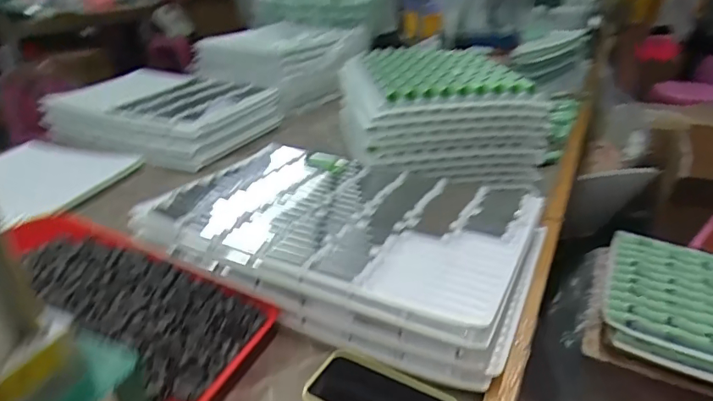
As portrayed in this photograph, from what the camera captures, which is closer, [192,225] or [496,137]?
[192,225]

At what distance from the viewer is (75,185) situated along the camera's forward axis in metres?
1.132

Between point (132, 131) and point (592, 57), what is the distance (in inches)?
59.10

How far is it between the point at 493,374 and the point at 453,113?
44.6 centimetres

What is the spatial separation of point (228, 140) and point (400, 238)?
2.160 feet

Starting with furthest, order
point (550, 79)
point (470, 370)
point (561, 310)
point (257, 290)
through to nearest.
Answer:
1. point (550, 79)
2. point (561, 310)
3. point (257, 290)
4. point (470, 370)

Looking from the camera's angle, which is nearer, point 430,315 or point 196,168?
point 430,315

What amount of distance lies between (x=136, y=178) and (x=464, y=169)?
659 millimetres

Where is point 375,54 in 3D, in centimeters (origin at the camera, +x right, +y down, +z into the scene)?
(4.2, -32.1, 105.5)

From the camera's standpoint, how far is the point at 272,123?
127.6 cm

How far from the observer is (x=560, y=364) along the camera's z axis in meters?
0.957

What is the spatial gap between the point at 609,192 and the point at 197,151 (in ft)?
4.574

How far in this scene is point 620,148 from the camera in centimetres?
184.2

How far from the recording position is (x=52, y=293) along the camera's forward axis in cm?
55.8

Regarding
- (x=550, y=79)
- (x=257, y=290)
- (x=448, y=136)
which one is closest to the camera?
(x=257, y=290)

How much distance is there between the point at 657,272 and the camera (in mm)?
907

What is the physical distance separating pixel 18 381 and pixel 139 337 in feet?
1.206

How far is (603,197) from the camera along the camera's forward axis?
1.675 metres

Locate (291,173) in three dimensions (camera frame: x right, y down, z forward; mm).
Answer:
(-107, -44, 796)

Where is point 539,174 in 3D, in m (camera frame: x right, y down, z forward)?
(0.339, -0.048, 0.888)

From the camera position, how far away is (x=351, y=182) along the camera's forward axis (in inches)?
30.44

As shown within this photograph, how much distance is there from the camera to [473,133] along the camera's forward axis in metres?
0.817

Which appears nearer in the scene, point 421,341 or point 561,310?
point 421,341
